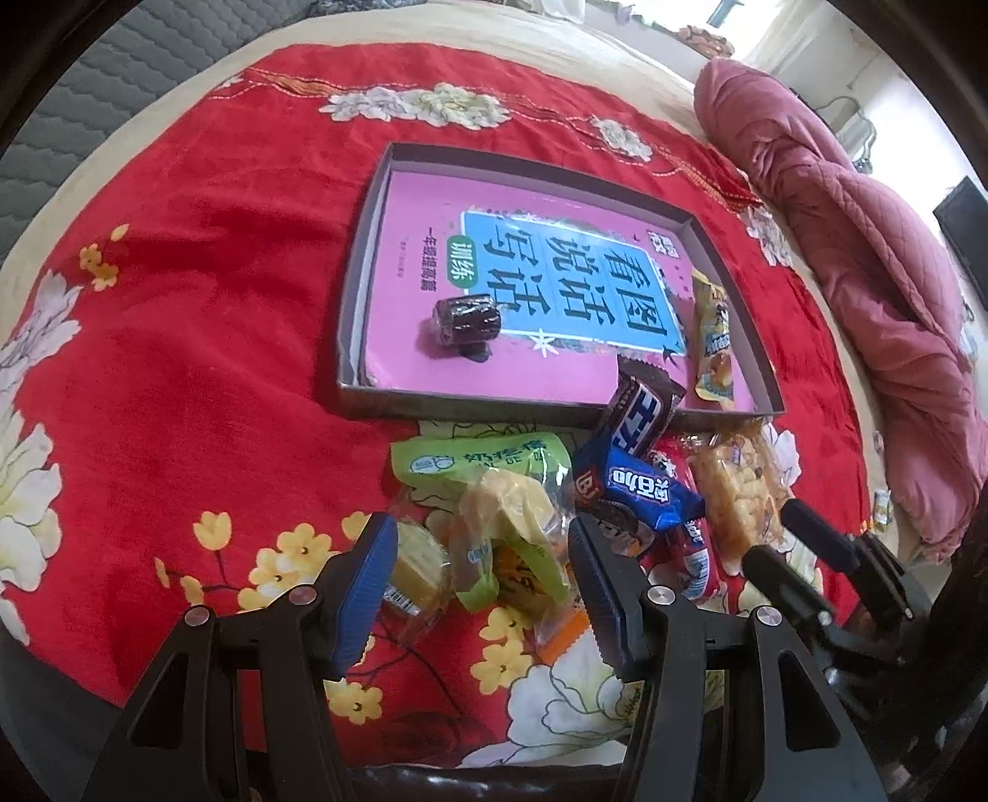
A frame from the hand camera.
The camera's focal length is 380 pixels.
Sliding the dark wrapped candy seen at (465, 318) over to the blue cookie pack seen at (636, 488) would move it in the image in this vertical direction: down.
Carrying the yellow snack packet seen at (712, 340) to the shallow grey tray seen at (352, 321) means a horizontal move to the left in the frame.
direction to move the blue cookie pack seen at (636, 488) to reach the shallow grey tray seen at (352, 321), left or right: left
Vertical direction in the photo, the green packet seen at (476, 460) to the shallow grey tray seen at (352, 321): up.
